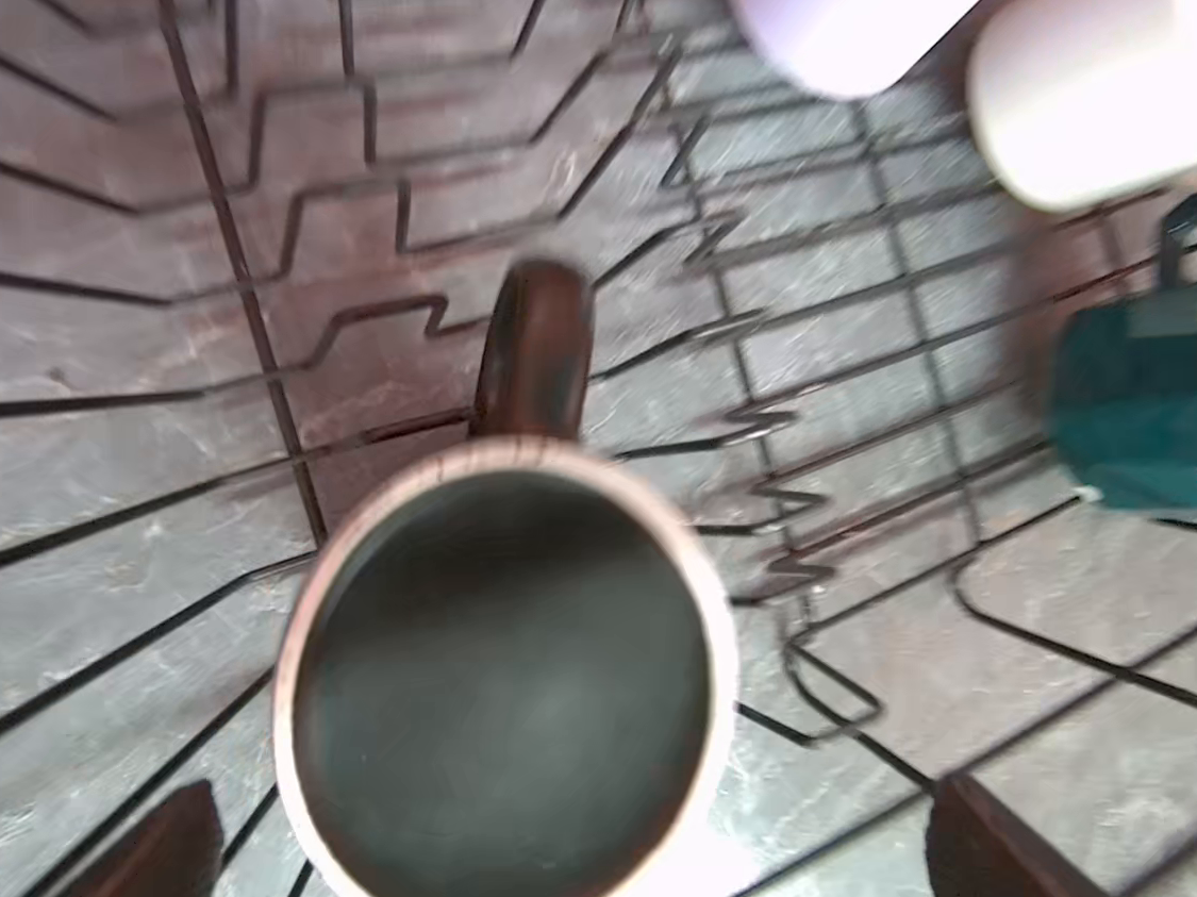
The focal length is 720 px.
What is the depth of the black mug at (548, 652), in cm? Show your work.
Real size: about 7.8 cm
Edges: (348, 519), (723, 769)
Apparent size = sqrt((723 - 348)^2 + (769 - 519)^2) = 451 px
Depth = focal length * real size / apparent size = 720 * 7.8 / 451 = 12.5 cm
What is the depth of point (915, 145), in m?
0.30
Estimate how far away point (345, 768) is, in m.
0.12
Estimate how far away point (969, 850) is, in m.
0.08
